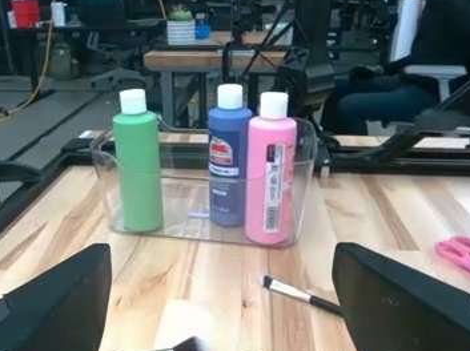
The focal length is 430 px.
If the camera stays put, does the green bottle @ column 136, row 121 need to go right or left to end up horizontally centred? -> Right
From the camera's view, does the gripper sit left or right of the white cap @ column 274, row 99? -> Left
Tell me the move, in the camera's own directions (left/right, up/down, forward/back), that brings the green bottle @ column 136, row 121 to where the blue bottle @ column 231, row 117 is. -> Right 9.9 centimetres, up 0.2 centimetres, back 1.4 centimetres
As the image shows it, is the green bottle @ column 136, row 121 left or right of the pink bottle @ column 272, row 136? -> Left
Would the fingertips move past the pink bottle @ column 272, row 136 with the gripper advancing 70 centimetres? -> Yes
